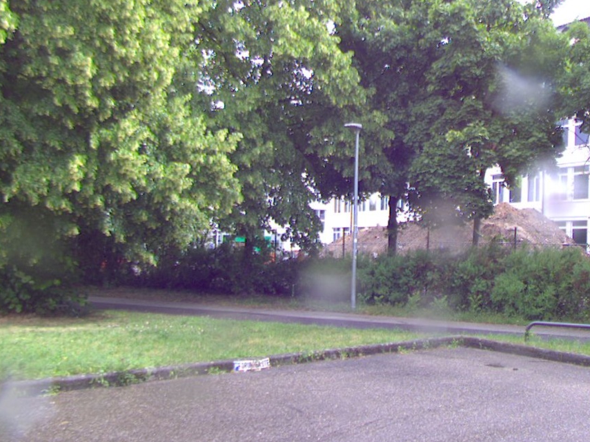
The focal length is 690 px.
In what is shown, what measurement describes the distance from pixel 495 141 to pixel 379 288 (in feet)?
15.6

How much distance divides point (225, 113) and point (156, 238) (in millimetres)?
4275

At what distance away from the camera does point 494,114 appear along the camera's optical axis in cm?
1741

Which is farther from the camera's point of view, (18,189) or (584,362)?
(18,189)

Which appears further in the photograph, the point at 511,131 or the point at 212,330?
the point at 511,131

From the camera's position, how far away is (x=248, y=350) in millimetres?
9214

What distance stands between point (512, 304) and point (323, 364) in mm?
8081

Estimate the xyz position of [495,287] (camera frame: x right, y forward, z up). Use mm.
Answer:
(4741, 15798, -1497)

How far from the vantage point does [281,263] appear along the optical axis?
70.9ft

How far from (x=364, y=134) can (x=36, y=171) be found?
9393mm

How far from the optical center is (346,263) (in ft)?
63.0

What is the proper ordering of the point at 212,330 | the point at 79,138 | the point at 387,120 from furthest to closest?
the point at 387,120
the point at 79,138
the point at 212,330

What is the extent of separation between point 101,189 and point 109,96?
5.23 feet

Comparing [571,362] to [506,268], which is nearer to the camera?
[571,362]

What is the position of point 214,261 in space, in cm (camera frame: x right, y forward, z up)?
(-281, 2447, -141)

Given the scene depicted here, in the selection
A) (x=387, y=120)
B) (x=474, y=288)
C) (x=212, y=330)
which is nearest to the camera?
(x=212, y=330)

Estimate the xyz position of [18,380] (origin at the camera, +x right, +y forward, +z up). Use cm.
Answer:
(-284, 726, -159)

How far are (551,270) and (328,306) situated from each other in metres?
5.54

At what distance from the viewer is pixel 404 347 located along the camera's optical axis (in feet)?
32.8

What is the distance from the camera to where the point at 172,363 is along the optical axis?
27.0ft

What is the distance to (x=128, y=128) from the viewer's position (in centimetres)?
1223

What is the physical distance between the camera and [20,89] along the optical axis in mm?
13174

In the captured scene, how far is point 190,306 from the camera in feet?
56.9
